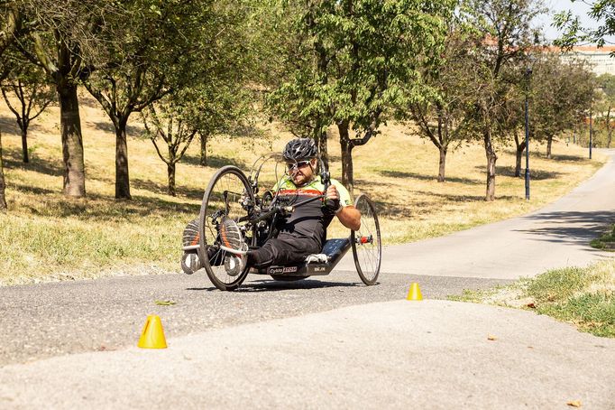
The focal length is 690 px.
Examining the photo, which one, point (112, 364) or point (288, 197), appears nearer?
point (112, 364)

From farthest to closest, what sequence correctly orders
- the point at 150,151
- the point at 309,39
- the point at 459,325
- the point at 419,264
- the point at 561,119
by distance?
the point at 561,119
the point at 150,151
the point at 309,39
the point at 419,264
the point at 459,325

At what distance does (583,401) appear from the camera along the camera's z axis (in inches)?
193

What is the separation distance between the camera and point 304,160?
28.7 feet

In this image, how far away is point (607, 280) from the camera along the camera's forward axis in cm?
1098

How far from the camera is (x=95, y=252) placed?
13.3 metres

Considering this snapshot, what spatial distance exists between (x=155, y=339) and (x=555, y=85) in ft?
232

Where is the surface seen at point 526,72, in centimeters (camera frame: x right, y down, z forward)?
(1324, -800, 4206)

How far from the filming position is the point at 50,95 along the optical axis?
130 ft

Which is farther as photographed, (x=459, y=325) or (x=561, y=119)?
(x=561, y=119)

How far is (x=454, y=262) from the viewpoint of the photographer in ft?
56.8

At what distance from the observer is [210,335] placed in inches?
214

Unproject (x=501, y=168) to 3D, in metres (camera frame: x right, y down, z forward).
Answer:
(21.44, -4.03, 76.62)

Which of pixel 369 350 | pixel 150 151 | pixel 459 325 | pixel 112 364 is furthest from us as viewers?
pixel 150 151

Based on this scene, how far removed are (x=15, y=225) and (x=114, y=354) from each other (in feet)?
40.5

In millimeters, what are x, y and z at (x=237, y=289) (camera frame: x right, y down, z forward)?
(-870, 1049, 8641)

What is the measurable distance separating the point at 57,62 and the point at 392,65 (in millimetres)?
13640

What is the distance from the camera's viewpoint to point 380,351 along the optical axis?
17.7ft

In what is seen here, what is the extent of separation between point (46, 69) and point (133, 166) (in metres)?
24.4

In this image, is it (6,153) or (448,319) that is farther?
(6,153)

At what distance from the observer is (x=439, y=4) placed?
30.2 meters

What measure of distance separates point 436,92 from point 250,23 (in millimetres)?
8781

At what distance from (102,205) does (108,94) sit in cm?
726
